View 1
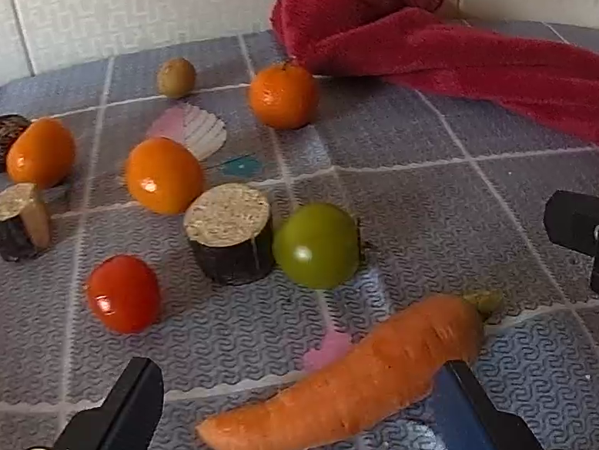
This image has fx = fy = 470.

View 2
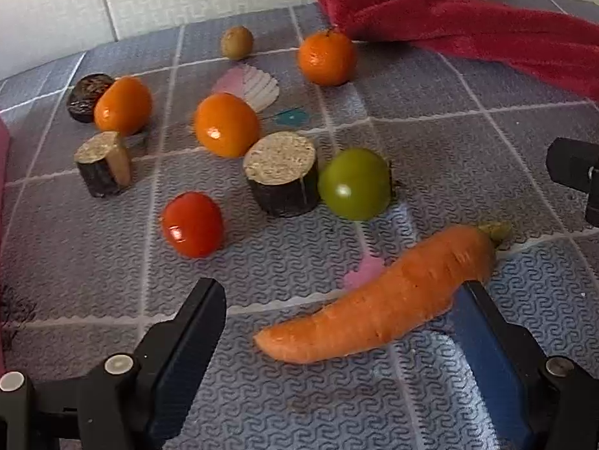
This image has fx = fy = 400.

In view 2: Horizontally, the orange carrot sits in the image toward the right.
